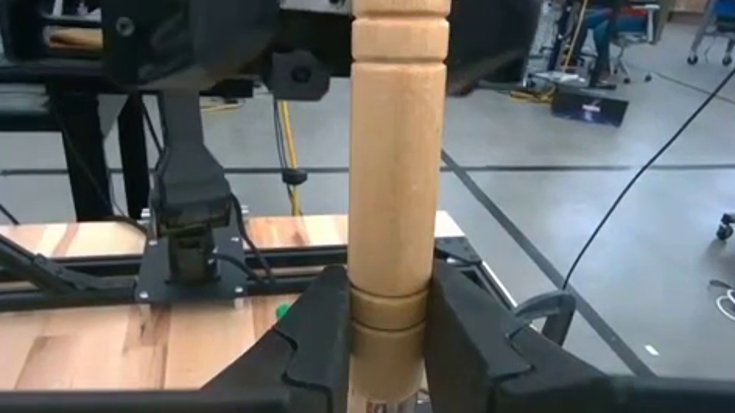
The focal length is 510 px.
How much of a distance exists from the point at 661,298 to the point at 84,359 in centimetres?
232.0

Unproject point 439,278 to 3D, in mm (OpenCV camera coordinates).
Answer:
(14, 14, 98)

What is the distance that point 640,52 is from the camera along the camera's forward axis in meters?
6.193

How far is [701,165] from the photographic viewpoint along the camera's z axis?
11.924ft

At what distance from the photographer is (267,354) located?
0.214 feet

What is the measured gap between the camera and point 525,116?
4236 millimetres

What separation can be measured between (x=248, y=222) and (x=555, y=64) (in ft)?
16.225

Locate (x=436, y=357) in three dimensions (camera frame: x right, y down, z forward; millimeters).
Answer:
(12, 26, 88)

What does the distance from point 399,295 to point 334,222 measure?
690mm

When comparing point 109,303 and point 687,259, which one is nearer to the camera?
point 109,303

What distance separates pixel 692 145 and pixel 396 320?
4649 millimetres

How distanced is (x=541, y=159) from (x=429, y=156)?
3569mm

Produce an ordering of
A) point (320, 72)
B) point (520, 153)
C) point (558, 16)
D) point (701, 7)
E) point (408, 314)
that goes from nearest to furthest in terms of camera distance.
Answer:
point (408, 314)
point (320, 72)
point (520, 153)
point (558, 16)
point (701, 7)

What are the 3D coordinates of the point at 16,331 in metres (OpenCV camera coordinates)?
(-0.378, 0.134, 0.514)

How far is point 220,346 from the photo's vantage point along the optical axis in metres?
0.536

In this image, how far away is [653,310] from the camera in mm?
2141

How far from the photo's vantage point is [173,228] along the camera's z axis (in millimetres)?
546

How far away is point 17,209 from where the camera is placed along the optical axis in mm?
2185

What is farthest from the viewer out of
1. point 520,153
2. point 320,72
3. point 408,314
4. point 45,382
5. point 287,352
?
point 520,153

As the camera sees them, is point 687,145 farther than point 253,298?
Yes

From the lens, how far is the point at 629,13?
15.759 ft

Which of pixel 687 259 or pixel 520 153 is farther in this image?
pixel 520 153

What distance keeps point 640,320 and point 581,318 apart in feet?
0.793
